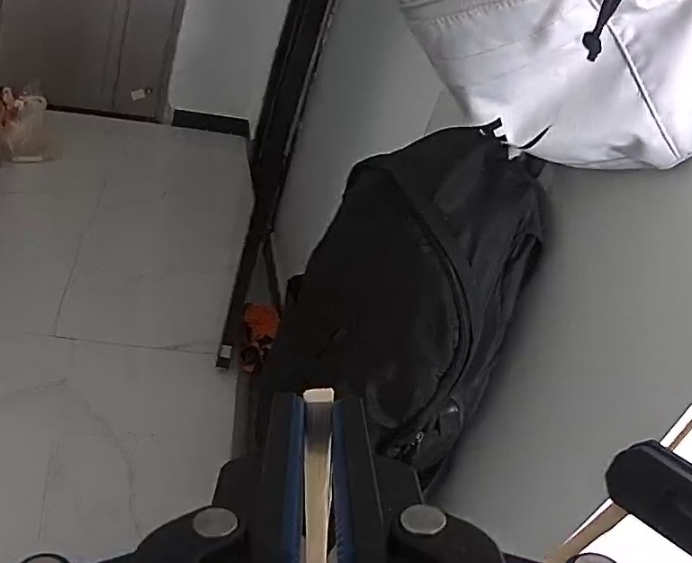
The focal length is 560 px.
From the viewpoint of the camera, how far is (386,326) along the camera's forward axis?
45.0 cm

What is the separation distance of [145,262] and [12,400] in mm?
586

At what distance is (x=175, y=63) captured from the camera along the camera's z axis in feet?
7.12

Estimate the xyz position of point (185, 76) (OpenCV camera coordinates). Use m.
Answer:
(-0.686, -0.891, 2.217)

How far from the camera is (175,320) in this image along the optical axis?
1284mm

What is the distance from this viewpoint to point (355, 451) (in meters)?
0.10

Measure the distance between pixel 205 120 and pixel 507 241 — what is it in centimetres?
215.3

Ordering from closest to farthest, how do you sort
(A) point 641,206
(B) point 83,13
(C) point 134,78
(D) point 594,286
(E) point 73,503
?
(A) point 641,206
(D) point 594,286
(E) point 73,503
(B) point 83,13
(C) point 134,78

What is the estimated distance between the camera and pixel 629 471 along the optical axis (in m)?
0.14

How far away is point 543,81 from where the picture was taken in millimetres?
318

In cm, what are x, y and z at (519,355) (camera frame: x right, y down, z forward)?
(16.1, 6.8, 49.4)

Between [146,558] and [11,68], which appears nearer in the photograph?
[146,558]

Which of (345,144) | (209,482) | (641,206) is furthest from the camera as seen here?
(345,144)

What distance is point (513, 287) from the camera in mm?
448

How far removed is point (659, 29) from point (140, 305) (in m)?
1.25

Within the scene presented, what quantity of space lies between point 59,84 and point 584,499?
8.102 ft

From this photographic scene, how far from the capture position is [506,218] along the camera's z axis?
44.2 centimetres

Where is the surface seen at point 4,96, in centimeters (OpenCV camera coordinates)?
(-115.0, -63.1, 155.0)

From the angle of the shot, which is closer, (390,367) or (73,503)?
(390,367)

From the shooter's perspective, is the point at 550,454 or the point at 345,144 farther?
the point at 345,144

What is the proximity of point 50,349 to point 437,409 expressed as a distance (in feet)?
3.11

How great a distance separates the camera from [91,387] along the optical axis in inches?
40.87

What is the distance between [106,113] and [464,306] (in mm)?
2254
